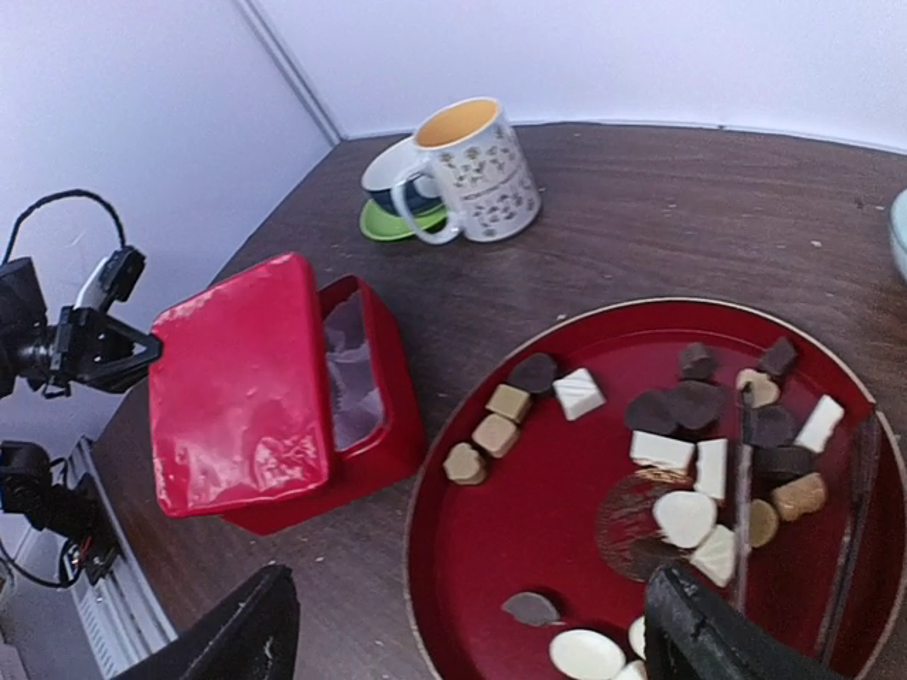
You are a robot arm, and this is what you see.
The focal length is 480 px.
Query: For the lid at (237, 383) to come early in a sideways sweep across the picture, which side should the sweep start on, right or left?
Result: Left
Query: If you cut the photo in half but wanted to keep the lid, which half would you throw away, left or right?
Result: Right
